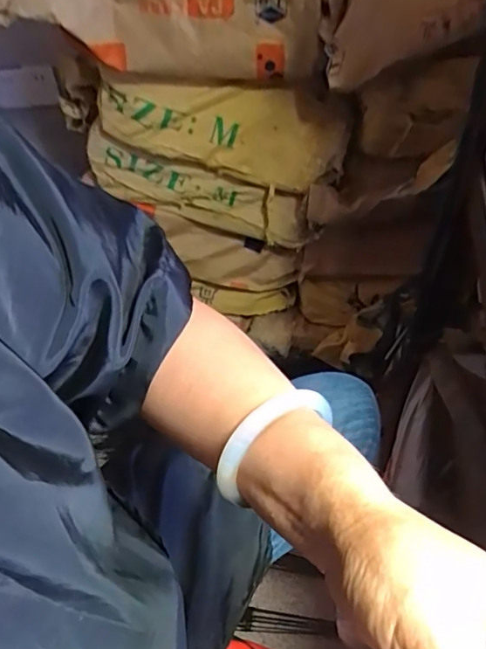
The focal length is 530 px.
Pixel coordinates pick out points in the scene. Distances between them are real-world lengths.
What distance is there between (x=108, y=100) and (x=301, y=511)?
1.048 meters

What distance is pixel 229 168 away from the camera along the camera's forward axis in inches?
43.65

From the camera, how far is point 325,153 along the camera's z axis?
103.6cm

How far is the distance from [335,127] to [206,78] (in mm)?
247

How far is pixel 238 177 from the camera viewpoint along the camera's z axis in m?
1.115

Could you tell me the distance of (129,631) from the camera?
220 mm

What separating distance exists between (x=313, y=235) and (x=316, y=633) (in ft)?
2.550

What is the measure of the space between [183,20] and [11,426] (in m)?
0.864

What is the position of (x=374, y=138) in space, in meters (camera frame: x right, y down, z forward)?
(0.229, -0.297, 1.070)

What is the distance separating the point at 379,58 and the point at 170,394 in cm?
80.7

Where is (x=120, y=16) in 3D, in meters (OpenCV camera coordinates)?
(-0.192, -0.438, 0.958)

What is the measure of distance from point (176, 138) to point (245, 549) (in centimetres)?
83.8

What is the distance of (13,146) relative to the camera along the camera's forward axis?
272 mm

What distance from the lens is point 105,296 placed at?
0.267 meters

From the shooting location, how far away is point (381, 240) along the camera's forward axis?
45.42 inches

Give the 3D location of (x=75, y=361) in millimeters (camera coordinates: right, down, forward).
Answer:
(-90, 25, 284)

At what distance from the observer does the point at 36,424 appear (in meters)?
0.228

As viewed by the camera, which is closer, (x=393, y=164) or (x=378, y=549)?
(x=378, y=549)

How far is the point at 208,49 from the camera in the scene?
953 millimetres
